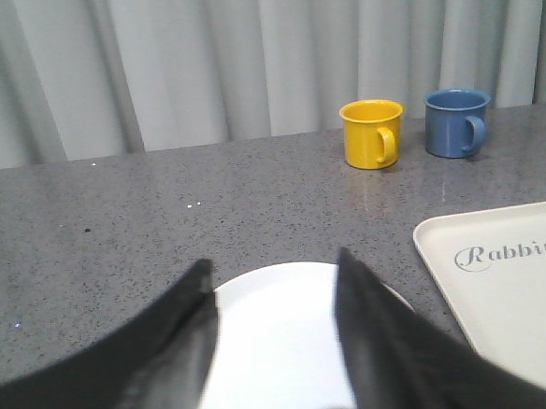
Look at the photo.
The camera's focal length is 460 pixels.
The vector from the surface at (75,314) to the surface at (265,234) has a length of 7.4 inches.
The actual distance between the surface at (191,15) and the surface at (21,146) is close to 13.0 inches.
As for the surface at (75,314) and the surface at (191,15), the farther away is the surface at (191,15).
The 3D distance between the surface at (45,339) and the surface at (79,261) comes to 4.1 inches.
The depth of the surface at (79,261) is 18.7 inches.
The range from the camera to the surface at (265,234) is 18.8 inches.
From where the picture was taken, the surface at (45,339) is about 15.2 inches away.
